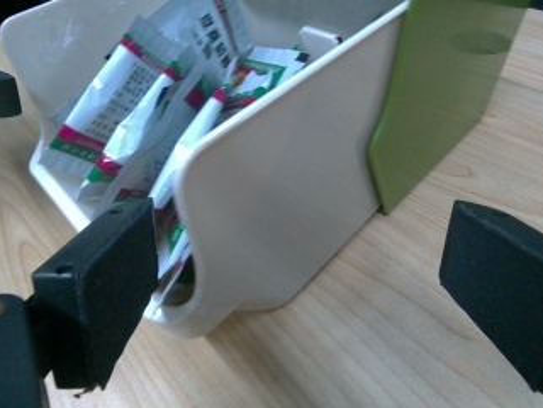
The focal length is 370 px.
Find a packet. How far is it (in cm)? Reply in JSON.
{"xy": [134, 67], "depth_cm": 16.9}
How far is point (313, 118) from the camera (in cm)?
11.0
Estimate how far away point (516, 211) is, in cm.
19.9
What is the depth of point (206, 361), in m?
0.162
